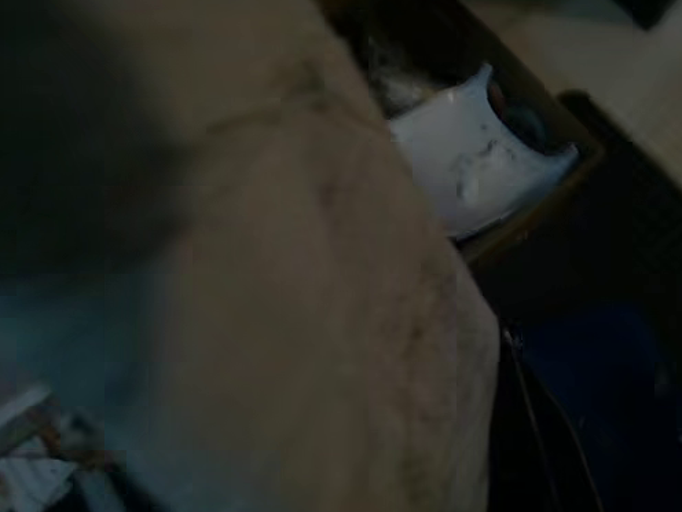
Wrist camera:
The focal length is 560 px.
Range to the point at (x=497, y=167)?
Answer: 0.724 metres
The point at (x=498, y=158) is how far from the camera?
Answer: 0.728 metres
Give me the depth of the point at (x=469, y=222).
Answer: 0.670 metres
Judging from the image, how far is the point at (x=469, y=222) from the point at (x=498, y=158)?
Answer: 0.118 metres
